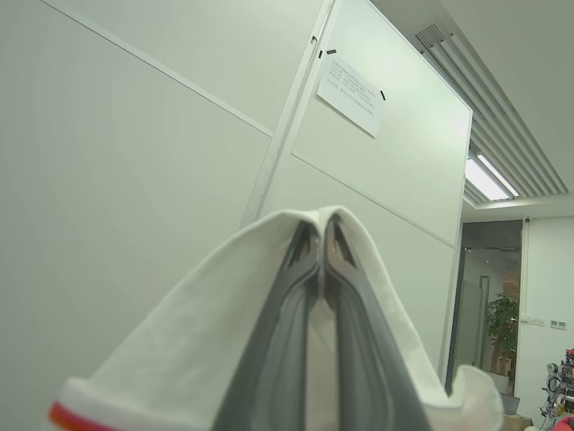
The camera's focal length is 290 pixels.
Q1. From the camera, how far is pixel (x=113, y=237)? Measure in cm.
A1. 58 cm.

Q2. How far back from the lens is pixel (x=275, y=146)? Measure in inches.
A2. 30 in.

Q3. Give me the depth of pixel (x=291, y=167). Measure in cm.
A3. 79 cm.

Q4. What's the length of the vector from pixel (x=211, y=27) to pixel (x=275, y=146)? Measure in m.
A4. 0.30 m.

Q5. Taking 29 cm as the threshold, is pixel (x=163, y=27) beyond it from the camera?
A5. Yes.

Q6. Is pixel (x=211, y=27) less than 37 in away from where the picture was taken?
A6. Yes.

